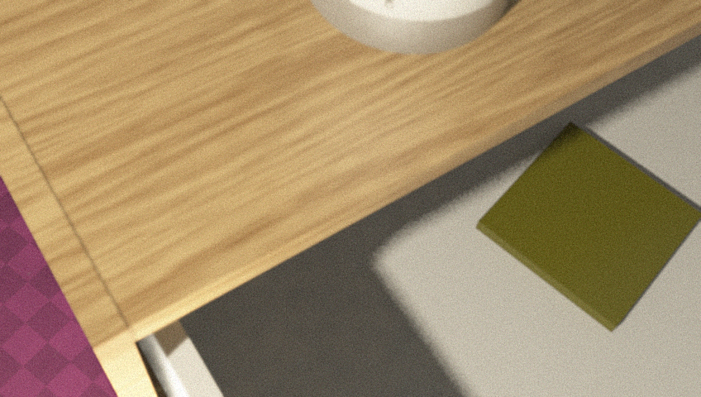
- Between the tile at column 589, row 224 and pixel column 3, row 188, what's closest to the camera?
A) pixel column 3, row 188 B) the tile at column 589, row 224
- B
- Between pixel column 598, row 323 and pixel column 361, row 33, what's closest to the camera?
A) pixel column 361, row 33 B) pixel column 598, row 323
- A
- Between pixel column 521, row 140 and pixel column 412, row 108, what's closest to the camera?
A) pixel column 521, row 140 B) pixel column 412, row 108
- B
- distance from camera to pixel column 422, row 39?
A) 0.254 m B) 0.119 m
- A
